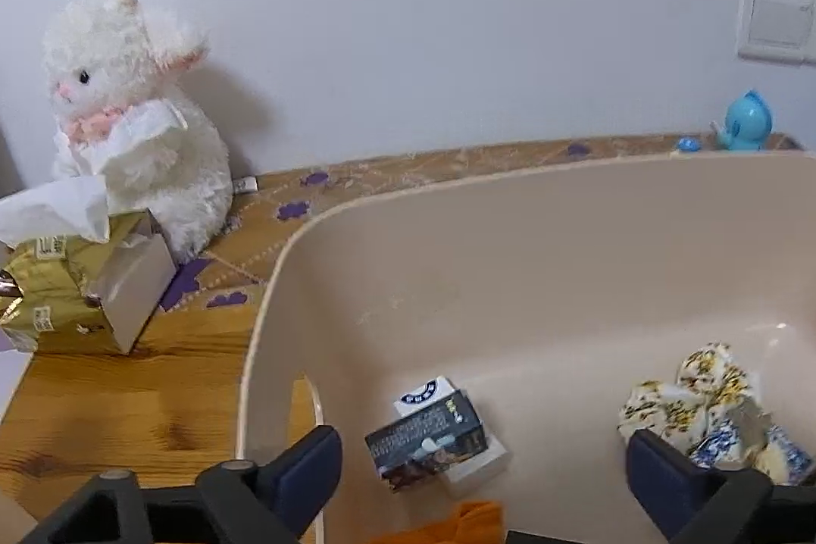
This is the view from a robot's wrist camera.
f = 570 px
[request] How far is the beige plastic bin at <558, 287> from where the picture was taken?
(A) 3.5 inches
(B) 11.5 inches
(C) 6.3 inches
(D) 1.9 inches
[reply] B
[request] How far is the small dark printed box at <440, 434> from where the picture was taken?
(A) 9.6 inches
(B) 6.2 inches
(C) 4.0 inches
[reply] A
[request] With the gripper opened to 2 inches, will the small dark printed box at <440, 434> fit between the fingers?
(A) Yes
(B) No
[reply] A
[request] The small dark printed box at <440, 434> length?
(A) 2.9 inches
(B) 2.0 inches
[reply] B
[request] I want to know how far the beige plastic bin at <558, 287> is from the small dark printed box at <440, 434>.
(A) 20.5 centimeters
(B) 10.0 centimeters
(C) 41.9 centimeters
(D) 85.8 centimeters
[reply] B
